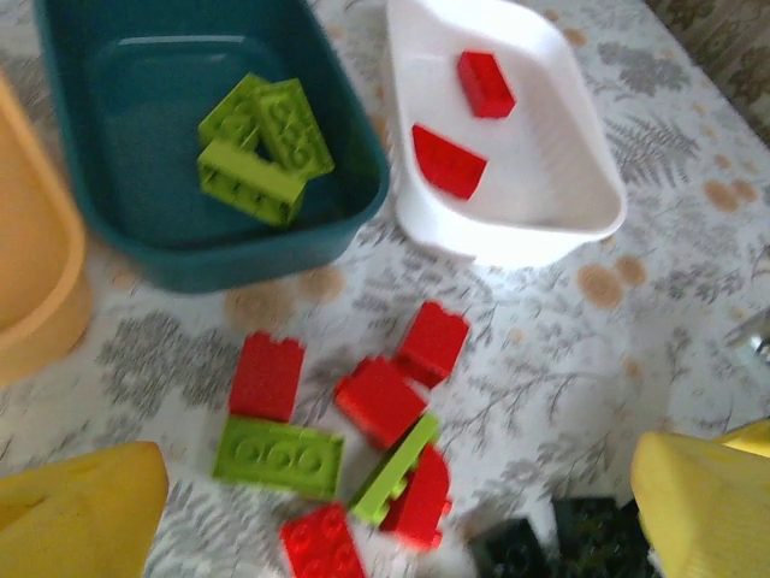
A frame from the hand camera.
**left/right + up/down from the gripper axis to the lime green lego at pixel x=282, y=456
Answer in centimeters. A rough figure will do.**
Aligning the claw with the lime green lego at pixel x=282, y=456 in the gripper's frame takes 6 centimeters left and 11 centimeters down.

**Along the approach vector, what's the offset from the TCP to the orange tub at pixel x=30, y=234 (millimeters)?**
Approximately 181 millimeters.

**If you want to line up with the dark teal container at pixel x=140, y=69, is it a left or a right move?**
Left, judging by the image.

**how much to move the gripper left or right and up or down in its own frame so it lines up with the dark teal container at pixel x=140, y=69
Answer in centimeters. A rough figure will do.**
Move the gripper 19 centimeters left and 7 centimeters up.

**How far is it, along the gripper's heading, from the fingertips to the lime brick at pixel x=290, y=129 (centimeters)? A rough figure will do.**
26 centimeters in the pointing direction.

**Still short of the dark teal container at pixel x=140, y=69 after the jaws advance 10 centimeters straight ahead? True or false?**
True

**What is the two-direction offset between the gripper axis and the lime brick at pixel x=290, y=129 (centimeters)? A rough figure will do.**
The sideways and vertical offset from the gripper's axis to the lime brick at pixel x=290, y=129 is 7 centimeters left and 3 centimeters up.

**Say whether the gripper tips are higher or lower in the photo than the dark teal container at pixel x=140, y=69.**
The gripper tips are lower in the photo.

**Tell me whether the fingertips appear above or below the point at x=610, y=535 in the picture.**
In the picture, the fingertips are above the point at x=610, y=535.

